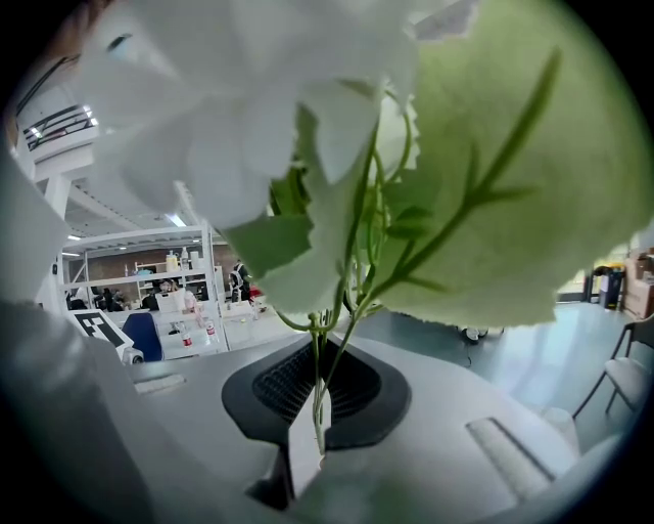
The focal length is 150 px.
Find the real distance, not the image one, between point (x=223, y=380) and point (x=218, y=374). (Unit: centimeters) 5.6 centimeters.
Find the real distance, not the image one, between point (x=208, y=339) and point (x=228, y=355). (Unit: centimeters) 116.0 centimeters.
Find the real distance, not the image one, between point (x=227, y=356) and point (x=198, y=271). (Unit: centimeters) 108.7 centimeters.
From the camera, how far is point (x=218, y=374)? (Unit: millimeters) 463 millimeters.
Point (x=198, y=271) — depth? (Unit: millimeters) 1271 millimeters.
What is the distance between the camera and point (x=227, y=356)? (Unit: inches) 23.4 inches.
